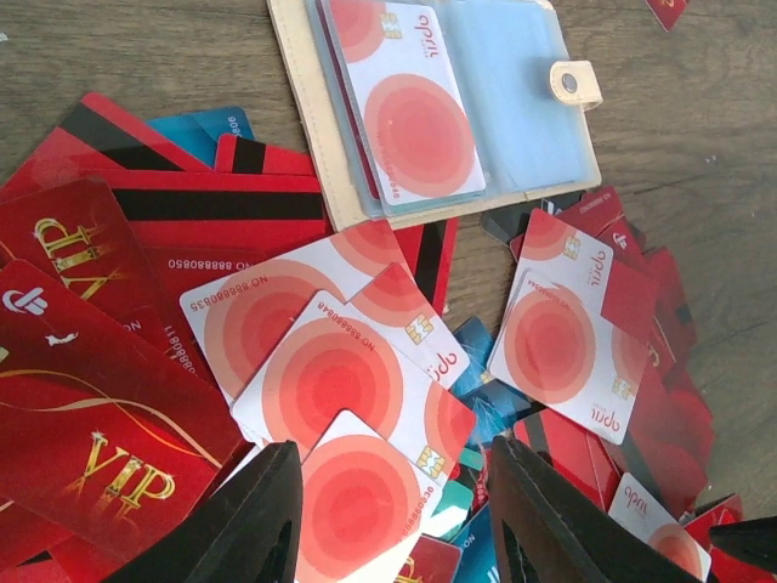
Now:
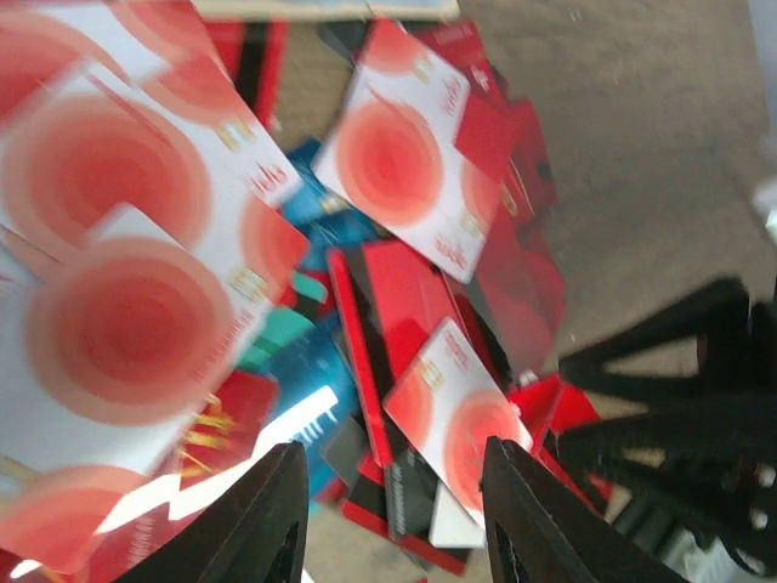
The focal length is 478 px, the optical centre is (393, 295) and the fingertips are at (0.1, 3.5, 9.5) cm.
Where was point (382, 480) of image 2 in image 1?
out of view
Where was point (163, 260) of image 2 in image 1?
[369, 452]
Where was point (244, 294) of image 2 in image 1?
[427, 472]
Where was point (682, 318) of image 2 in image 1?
out of view
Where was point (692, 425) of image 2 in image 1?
out of view
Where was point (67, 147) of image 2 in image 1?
[304, 367]
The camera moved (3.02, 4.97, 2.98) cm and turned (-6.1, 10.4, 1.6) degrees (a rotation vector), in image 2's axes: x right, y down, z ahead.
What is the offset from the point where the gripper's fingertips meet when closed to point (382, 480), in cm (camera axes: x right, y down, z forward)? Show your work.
Same point in image 1: out of view, so can't triangulate
Depth by eye ≈ 19.4 cm
Right of the camera = (x - centre x) * depth / focal length = (382 - 393) * 19.4 / 478 = -0.4 cm
Down from the camera = (y - centre y) * depth / focal length = (480 - 295) * 19.4 / 478 = 7.5 cm
Offset = (right, down, depth) - fingertips = (-0.4, 7.5, 19.4) - (0.1, 3.5, 9.5) = (-0.5, 4.0, 9.9) cm
Between the fingers? no
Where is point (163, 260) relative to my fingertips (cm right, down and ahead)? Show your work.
Same point in image 1: (369, 452)
Lens distortion: small
Corrected for the turn = (369, 452) rotated by (6.1, -10.4, -1.6) degrees = (286, 402)
Shift in y = 402 - 260 = 142 px
Pixels from centre = 402 - 295 = 107 px
Depth = (focal length * move down - pixels from centre * move ahead) / shift = (478 * 4.97 - 107 * 2.98) / 142 = (2375.66 - 318.86) / 142 = 2056.8 / 142 = 14.5 cm
Right of the camera = (x - centre x) * depth / focal length = (163 - 393) * 14.5 / 478 = -7.0 cm
Down from the camera = (y - centre y) * depth / focal length = (260 - 295) * 14.5 / 478 = -1.1 cm
Offset = (right, down, depth) - fingertips = (-7.0, -1.1, 14.5) - (0.1, 3.5, 9.5) = (-7.1, -4.6, 5.0) cm
Between the fingers? no
